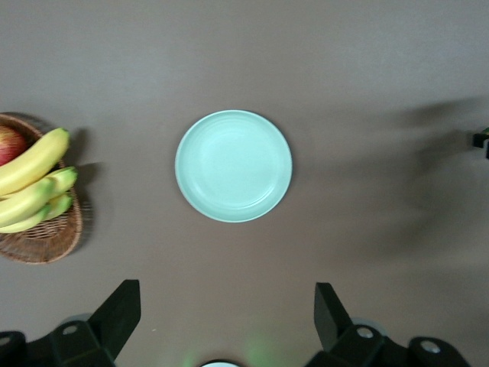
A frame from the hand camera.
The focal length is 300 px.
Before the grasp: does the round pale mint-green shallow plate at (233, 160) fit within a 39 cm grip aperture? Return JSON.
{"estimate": true}

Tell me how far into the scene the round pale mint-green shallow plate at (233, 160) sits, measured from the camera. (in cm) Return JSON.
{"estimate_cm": 52.8}

